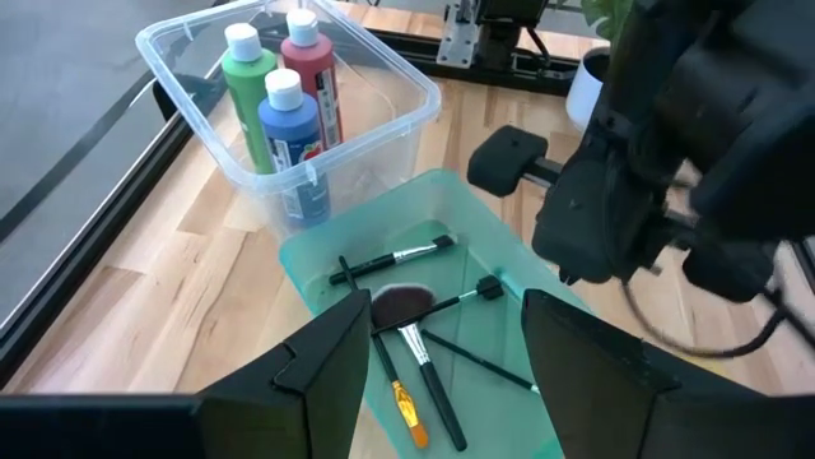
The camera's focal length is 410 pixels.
Q: Suppose you drive the end effector forward by 10 centimetres. Would you still come up short of the dark-handled brush at <488, 288>? Yes or no?
A: yes
Q: To line the tool tip up with the thin brush at <403, 397>, do you move up or down in the image?
A: That's a move down.
Q: Identify whether the dark-handled brush at <488, 288> is left or right of the gripper in the image.
A: Right, I think.
Q: Exercise: find the lateral displacement from the fingertips to the blue-purple paint bottle at <287, 109>.
A: Close to 11 centimetres to the left.
